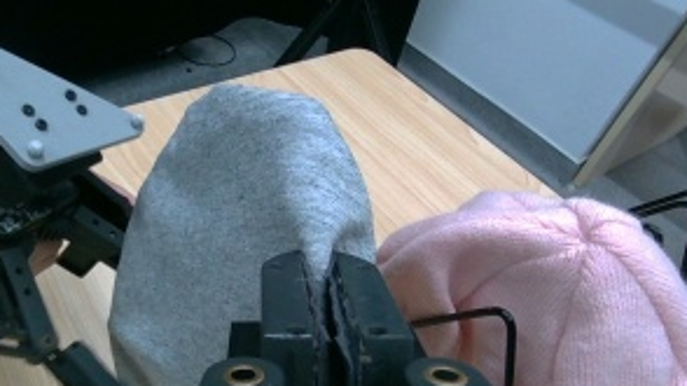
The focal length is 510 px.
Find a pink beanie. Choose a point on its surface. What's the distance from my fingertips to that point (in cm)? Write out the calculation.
Where the fingertips would meet: at (312, 291), depth ≈ 11.2 cm
Pink beanie: at (550, 258), depth ≈ 17.8 cm
Ahead = object depth - fingertip depth = 17.8 - 11.2 = 6.6 cm
Right of the fingertips ≈ 8.9 cm
Down from the fingertips ≈ -0.8 cm
Total distance = sqrt(ahead^2 + right^2 + down^2) = sqrt(6.6^2 + 8.9^2 + (-0.8)^2) = 11.1 cm
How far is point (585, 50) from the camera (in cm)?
127.5
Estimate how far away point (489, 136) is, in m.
1.56
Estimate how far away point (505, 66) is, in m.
1.47
